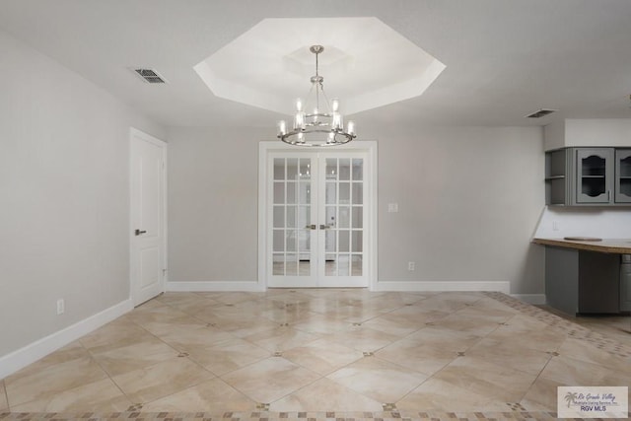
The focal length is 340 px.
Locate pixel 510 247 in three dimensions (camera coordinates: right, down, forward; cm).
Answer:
(291, 56, 513)

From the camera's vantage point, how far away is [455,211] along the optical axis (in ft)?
16.9

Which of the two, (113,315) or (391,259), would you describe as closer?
(113,315)

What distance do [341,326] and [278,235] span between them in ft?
6.90

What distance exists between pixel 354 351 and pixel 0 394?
250 cm

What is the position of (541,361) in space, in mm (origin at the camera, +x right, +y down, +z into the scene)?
(1817, 1211, 2762)

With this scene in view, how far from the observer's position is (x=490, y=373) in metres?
2.55

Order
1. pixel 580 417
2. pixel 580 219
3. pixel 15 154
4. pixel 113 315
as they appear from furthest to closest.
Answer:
pixel 580 219
pixel 113 315
pixel 15 154
pixel 580 417

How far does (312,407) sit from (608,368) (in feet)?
7.72

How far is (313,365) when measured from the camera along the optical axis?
2678 mm

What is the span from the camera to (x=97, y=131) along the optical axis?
11.6ft

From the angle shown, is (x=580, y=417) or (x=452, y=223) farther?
(x=452, y=223)

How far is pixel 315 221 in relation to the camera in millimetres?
5332

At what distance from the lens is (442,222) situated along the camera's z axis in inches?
203

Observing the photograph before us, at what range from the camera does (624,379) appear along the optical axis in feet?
8.11

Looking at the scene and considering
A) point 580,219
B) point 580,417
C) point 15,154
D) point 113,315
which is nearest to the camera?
point 580,417

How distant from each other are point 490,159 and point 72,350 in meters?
5.55

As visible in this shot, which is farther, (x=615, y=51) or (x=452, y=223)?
(x=452, y=223)

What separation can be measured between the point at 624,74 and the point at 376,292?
12.1ft

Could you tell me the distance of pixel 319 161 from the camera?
5.33m

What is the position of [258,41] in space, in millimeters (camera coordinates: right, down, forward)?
(-505, -1503, 3066)

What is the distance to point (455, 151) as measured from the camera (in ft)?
16.9

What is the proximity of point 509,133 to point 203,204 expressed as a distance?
4663 millimetres
